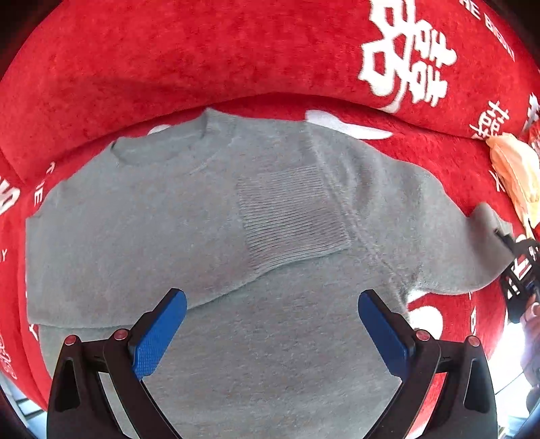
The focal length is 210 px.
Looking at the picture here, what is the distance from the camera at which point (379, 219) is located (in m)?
0.179

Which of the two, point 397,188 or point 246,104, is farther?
point 246,104

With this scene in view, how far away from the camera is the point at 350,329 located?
149mm

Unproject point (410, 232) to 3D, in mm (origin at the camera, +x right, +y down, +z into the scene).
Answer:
(140, 3, 177)

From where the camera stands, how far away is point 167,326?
0.271 feet

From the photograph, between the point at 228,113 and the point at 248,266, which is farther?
the point at 228,113

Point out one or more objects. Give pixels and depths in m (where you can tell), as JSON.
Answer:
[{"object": "orange-peach garment", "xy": [516, 175]}, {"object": "small grey knit sweater", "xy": [188, 223], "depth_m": 0.169}, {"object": "red blanket", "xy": [168, 60]}]

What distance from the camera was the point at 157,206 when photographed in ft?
0.564

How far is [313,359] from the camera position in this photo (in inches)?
5.57

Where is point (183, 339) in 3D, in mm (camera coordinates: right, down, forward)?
(-70, 87, 139)

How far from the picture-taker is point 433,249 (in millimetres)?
176

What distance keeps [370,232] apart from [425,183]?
0.112 meters

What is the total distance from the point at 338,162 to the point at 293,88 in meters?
0.091

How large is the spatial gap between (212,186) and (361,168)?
0.149 metres

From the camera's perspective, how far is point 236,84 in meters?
0.166

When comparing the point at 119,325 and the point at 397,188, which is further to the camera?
the point at 397,188

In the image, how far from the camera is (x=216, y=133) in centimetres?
19.7

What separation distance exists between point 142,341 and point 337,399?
16.6 cm
